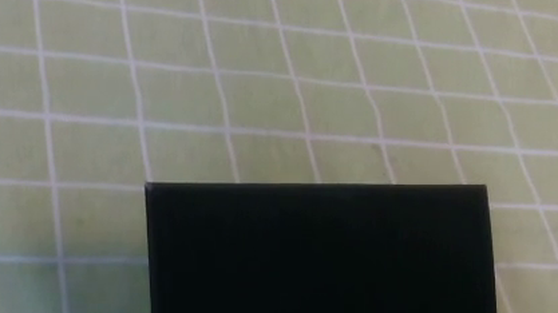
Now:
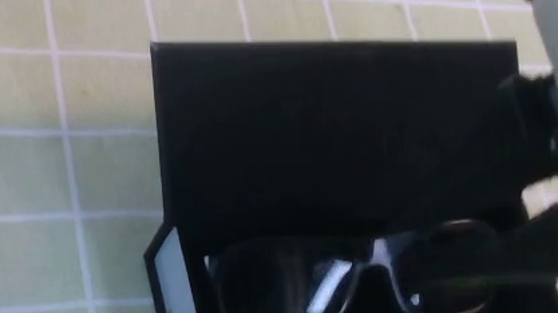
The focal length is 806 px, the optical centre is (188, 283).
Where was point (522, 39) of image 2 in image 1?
[492, 181]
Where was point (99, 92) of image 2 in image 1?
[94, 223]
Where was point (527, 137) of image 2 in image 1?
moved
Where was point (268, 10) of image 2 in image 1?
[255, 148]
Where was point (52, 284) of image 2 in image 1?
out of view
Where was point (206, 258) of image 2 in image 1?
out of view
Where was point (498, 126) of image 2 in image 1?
moved
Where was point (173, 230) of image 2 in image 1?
out of view
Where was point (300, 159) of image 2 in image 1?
[282, 296]
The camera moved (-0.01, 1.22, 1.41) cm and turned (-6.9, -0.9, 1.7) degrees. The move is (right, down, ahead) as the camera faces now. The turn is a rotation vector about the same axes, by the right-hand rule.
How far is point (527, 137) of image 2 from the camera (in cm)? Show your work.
In image 1: it moved, so can't triangulate
Estimated depth ≈ 25.3 cm
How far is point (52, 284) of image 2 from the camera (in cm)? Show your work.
In image 1: out of view, so can't triangulate
Estimated depth ≈ 32.6 cm
